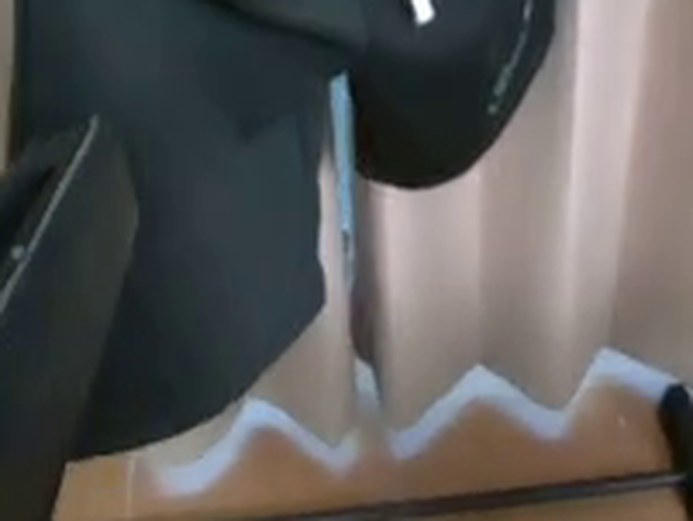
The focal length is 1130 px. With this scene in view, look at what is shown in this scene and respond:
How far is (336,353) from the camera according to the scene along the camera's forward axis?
1235mm

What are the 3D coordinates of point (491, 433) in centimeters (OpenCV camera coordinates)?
(17.9, 21.0, 139.8)

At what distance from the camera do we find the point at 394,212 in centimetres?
106.4

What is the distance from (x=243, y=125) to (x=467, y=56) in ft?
0.590

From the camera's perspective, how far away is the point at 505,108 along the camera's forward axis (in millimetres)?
862

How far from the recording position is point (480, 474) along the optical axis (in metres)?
1.359

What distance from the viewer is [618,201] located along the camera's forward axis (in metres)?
1.187

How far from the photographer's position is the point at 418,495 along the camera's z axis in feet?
4.425

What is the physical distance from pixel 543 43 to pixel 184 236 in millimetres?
463

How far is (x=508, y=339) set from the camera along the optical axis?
132.5 centimetres

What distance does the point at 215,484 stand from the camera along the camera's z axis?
4.542 feet

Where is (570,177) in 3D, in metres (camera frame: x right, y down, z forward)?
(0.213, -0.080, 1.062)

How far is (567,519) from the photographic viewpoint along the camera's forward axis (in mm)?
1307

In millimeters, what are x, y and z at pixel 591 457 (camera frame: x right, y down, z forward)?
(297, 237, 1364)

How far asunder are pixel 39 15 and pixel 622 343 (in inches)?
42.64
